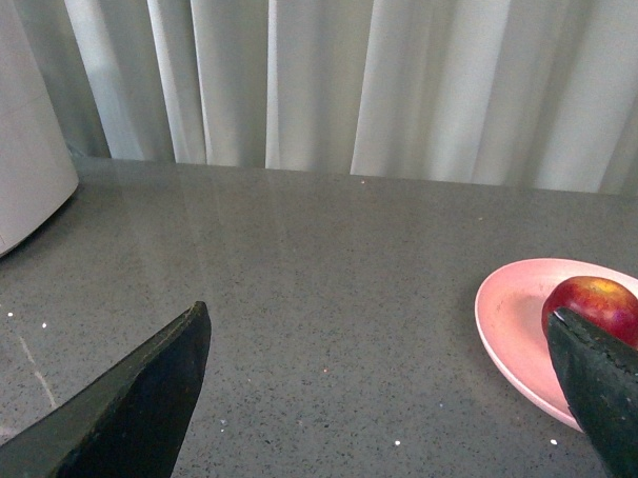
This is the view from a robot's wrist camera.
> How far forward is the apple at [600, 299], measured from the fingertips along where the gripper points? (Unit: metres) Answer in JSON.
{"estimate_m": 0.204}
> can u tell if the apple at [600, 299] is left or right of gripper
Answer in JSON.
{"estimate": "right"}
